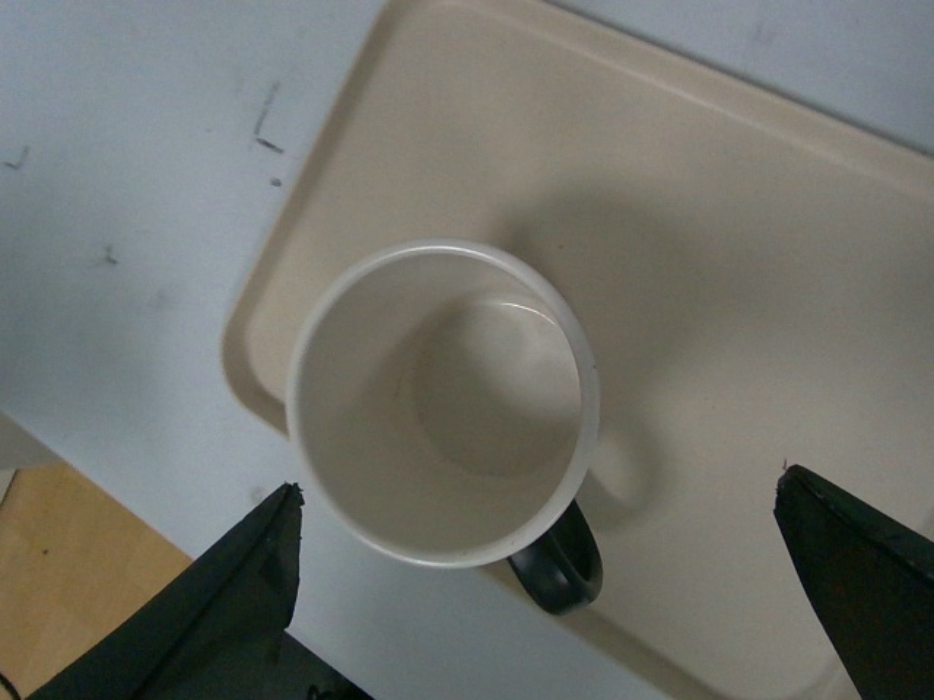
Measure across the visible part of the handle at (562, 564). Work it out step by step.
Real size ~ 2.9 cm
Opposite edges: (526, 589), (595, 542)
Size in pixels = sqrt((595 - 526)**2 + (589 - 542)**2) = 83 px
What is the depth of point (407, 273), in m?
0.20
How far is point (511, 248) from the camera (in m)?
0.25
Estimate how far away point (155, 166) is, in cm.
31.0
